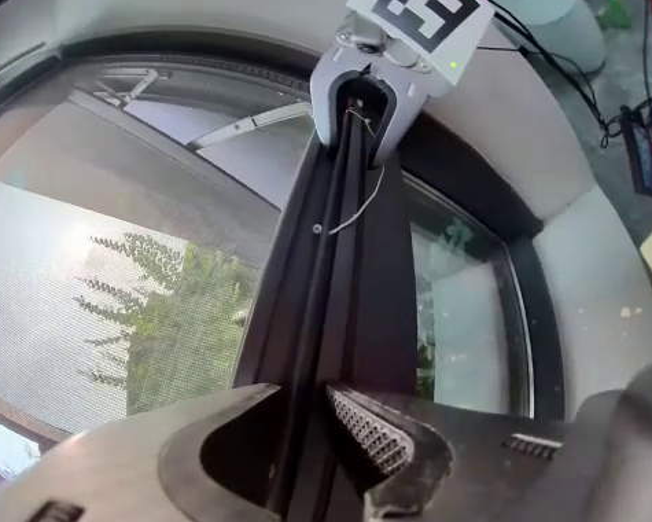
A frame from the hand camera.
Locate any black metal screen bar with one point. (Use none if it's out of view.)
(x=335, y=342)
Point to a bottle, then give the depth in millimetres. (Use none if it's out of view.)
none
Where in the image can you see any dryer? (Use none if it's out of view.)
none
